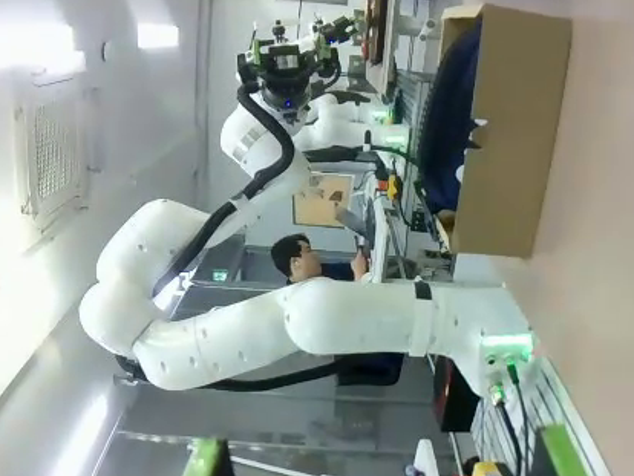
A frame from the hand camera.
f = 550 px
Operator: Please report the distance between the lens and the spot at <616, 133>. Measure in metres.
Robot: 0.37
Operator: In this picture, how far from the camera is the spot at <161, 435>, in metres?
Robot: 3.81
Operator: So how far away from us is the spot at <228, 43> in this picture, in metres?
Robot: 5.90
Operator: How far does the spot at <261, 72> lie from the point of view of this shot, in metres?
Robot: 0.84
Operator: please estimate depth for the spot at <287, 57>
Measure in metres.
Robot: 0.84
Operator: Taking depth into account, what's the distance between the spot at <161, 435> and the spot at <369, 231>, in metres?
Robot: 2.20
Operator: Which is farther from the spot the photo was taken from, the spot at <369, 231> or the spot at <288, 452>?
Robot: spot at <288, 452>
